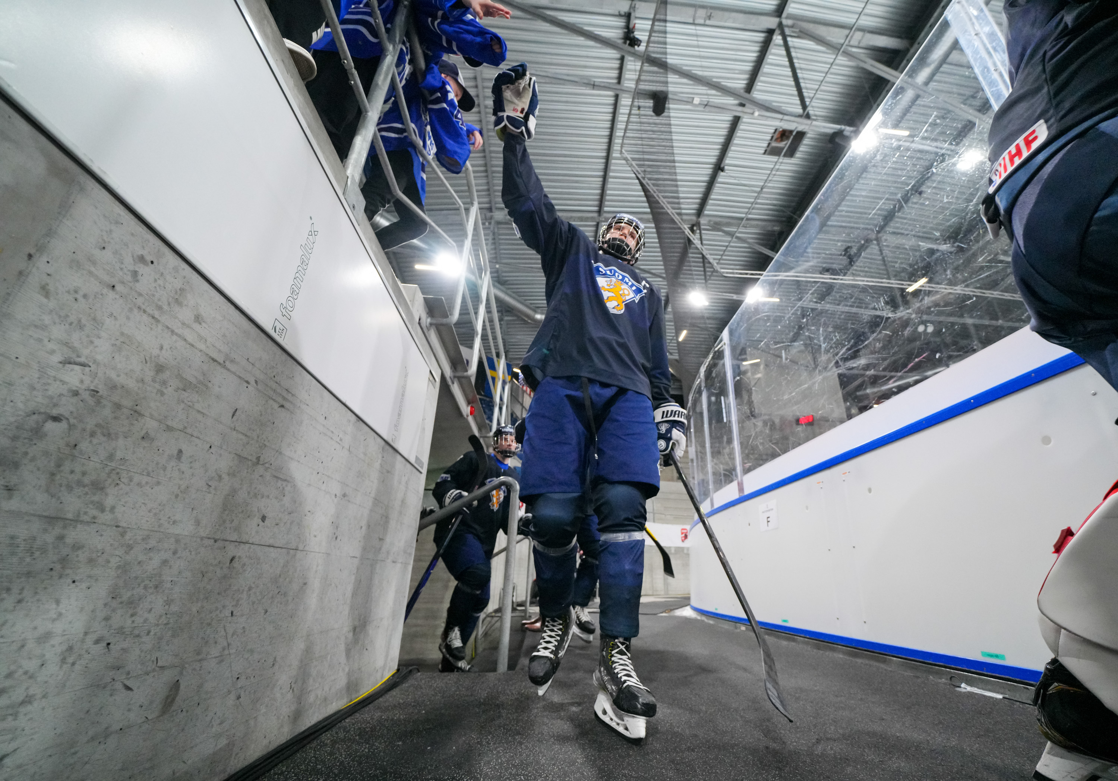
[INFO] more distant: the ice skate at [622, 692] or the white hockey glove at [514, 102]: the white hockey glove
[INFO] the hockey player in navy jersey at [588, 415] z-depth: 1.8 m
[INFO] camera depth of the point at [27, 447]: 0.8 m
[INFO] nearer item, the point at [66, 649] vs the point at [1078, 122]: the point at [66, 649]
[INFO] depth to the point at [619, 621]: 1.6 m
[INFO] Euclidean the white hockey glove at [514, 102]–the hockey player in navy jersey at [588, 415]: 1.2 m
